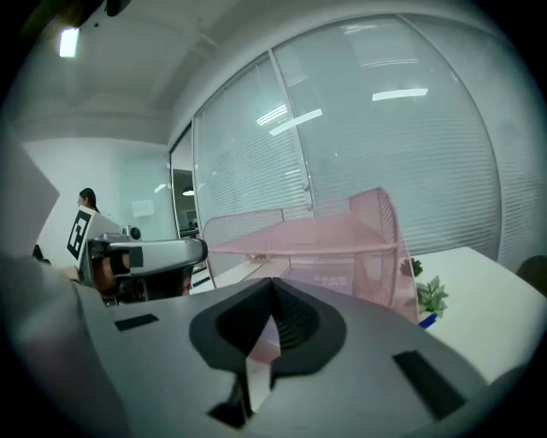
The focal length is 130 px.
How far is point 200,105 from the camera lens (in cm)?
107.8

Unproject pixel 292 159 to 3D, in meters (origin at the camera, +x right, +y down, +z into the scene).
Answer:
(0.099, -0.311, 0.663)

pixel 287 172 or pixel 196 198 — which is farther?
pixel 196 198

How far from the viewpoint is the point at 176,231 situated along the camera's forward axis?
1.757 metres

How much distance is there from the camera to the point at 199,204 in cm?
119.8

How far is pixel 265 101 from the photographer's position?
708mm

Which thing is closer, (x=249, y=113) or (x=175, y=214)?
(x=249, y=113)

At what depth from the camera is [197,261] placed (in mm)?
111

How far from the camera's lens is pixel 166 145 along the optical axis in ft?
5.307

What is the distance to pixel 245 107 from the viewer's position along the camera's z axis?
31.58 inches

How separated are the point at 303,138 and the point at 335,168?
0.775ft

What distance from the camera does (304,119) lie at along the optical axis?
0.596m

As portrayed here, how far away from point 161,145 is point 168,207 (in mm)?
1053

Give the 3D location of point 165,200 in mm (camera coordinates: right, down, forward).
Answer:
(-1681, -251, 1638)

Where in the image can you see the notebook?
(334, 280)

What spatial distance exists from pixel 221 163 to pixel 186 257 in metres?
1.055

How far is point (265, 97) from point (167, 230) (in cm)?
209.7

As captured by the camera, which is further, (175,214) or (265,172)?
(175,214)
